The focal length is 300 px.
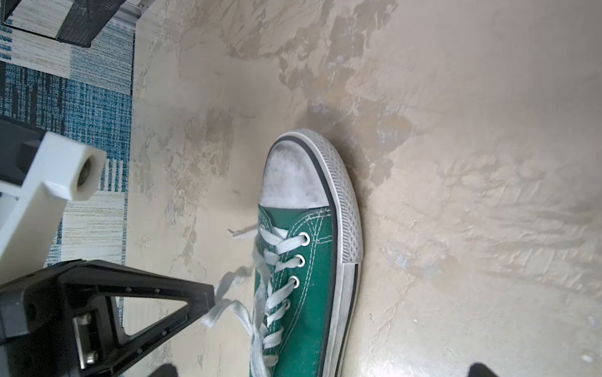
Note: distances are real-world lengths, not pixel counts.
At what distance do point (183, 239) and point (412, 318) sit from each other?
0.36 metres

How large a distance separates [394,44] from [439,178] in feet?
0.31

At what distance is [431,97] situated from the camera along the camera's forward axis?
0.19 m

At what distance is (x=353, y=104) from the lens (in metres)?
0.23

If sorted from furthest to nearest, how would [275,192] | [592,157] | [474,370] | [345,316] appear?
[275,192], [345,316], [592,157], [474,370]

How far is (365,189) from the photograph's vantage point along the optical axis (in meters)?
0.22

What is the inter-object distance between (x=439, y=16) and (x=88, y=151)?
21.9cm

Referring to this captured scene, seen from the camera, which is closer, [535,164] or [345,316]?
[535,164]

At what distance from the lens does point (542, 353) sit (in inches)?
5.37

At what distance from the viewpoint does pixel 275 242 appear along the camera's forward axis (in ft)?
0.75

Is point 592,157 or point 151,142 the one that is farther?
point 151,142

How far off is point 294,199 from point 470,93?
12.5cm

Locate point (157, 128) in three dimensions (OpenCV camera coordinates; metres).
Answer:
(-0.248, -0.095, 0.558)

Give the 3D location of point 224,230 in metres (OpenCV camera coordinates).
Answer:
(-0.089, 0.048, 0.368)

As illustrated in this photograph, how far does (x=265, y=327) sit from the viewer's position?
8.45 inches

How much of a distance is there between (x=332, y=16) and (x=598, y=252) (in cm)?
23.0

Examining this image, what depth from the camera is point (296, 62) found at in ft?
0.94

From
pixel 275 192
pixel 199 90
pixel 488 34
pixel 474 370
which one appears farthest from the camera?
pixel 199 90

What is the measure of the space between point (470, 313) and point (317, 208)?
11.0 centimetres

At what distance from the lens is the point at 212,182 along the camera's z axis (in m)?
0.40

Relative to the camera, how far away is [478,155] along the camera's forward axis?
0.544 ft

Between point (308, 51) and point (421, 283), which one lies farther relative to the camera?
point (308, 51)

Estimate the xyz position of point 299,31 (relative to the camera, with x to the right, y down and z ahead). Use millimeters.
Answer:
(0, -132, 288)
